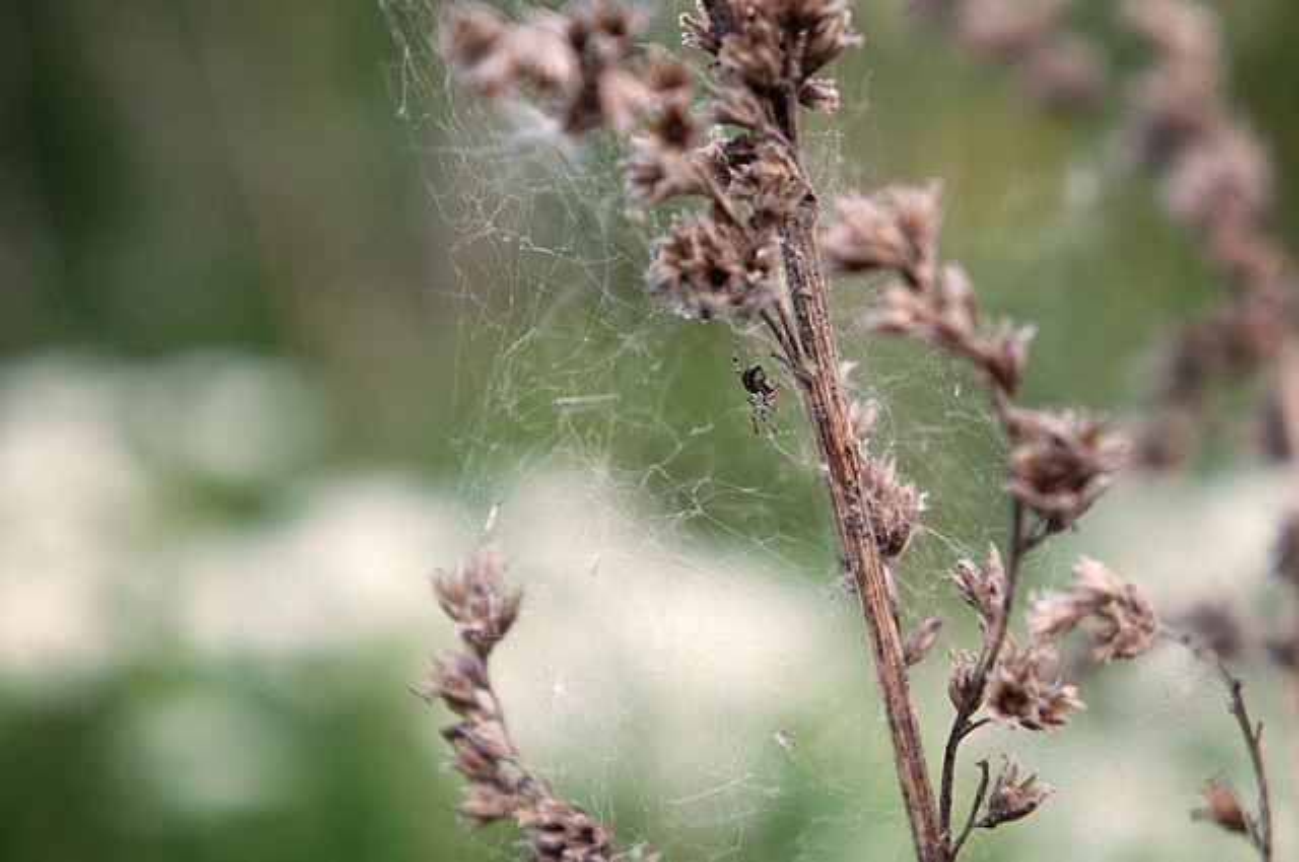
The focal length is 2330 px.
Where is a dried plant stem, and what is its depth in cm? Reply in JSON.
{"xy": [979, 688], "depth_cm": 18.5}
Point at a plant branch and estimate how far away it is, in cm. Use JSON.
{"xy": [857, 520], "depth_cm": 19.1}
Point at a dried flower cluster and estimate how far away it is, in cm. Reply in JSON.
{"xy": [965, 333], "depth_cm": 17.4}
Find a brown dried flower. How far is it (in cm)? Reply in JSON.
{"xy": [1060, 463], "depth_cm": 17.3}
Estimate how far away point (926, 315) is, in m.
0.174
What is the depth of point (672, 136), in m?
0.179
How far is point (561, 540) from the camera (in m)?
0.264
